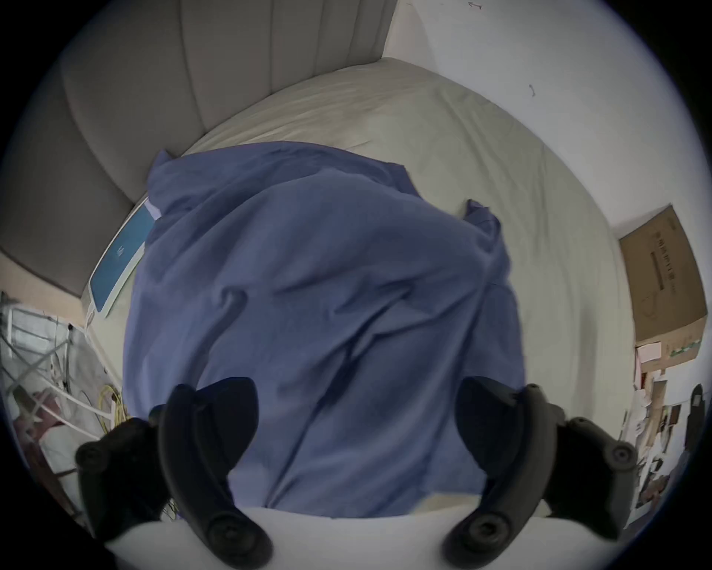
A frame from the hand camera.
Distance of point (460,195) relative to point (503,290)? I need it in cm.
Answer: Roughly 12.6 cm.
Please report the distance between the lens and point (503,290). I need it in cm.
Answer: Roughly 19.4 cm.
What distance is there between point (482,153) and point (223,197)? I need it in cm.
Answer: Roughly 39.6 cm.
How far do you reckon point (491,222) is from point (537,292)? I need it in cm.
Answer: Roughly 11.0 cm.
